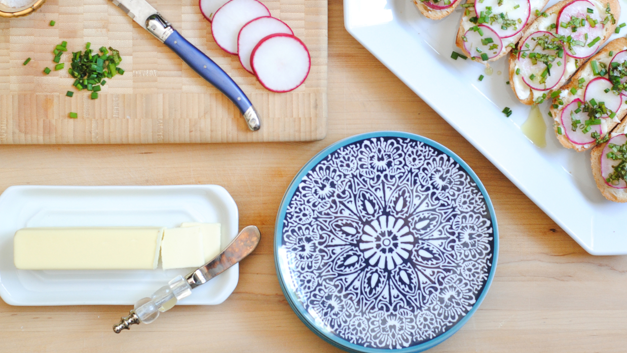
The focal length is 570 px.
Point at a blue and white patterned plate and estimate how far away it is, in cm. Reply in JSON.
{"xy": [385, 244], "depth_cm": 44.8}
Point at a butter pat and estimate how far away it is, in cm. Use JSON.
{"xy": [88, 248], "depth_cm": 43.3}
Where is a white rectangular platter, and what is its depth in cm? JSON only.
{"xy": [105, 214], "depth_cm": 45.5}
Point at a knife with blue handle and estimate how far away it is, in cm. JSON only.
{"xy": [152, 23], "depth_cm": 43.6}
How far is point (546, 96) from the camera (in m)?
0.462
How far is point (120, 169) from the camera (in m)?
0.463
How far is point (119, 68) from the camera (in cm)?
44.7
